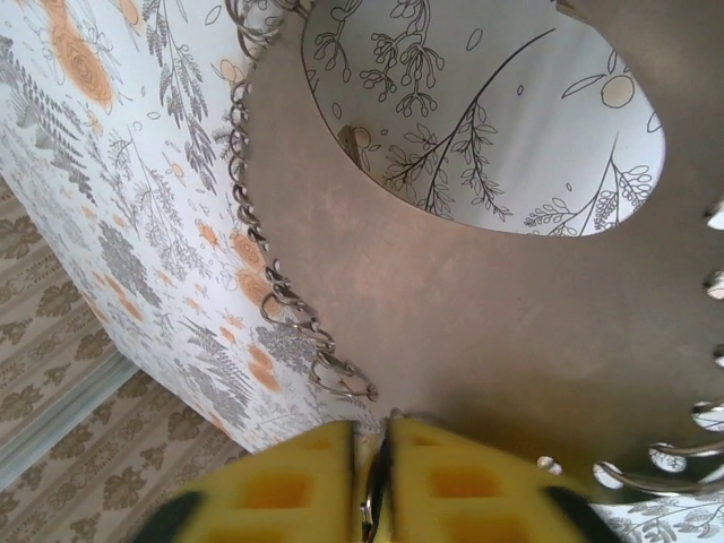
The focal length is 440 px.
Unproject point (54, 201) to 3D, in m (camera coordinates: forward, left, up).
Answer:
(0.449, 0.319, 0.071)

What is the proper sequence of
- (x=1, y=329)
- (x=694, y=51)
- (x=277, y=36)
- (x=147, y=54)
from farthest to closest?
(x=1, y=329), (x=147, y=54), (x=277, y=36), (x=694, y=51)

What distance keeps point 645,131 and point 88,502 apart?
35.95 inches

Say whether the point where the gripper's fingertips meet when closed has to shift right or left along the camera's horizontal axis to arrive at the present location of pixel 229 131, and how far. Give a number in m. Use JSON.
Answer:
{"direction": "left", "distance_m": 0.068}

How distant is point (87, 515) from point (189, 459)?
0.168 meters

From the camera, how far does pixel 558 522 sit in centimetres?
6.1

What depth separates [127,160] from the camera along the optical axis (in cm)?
29.8

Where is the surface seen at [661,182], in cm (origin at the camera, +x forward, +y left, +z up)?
(11.9, -8.1, 2.4)

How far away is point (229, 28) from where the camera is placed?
17.5cm

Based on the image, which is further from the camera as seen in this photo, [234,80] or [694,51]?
[234,80]

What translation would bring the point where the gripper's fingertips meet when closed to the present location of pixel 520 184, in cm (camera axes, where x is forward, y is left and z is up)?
(5.5, -5.1, 6.5)

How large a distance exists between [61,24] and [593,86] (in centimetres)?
27.1

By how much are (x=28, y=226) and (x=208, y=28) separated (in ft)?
1.875

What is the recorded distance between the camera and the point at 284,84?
0.176 metres

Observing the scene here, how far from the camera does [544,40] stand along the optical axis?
0.117 meters

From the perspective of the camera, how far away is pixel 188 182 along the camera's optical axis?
271 mm

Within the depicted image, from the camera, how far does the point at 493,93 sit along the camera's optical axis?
0.440 feet

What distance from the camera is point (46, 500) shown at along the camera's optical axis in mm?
722

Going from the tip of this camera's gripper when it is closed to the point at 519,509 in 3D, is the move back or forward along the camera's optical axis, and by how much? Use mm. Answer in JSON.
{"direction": "back", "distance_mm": 35}

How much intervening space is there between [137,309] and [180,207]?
0.299 meters

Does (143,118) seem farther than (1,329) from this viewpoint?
No

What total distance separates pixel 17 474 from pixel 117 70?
2.658 feet

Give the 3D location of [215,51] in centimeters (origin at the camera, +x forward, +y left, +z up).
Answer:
(18.8, 6.4, 9.4)

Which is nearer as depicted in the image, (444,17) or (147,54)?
(444,17)

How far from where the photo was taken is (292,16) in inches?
6.13

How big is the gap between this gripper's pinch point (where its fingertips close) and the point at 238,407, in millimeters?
522

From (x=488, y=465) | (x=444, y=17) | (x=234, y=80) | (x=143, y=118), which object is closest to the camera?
(x=488, y=465)
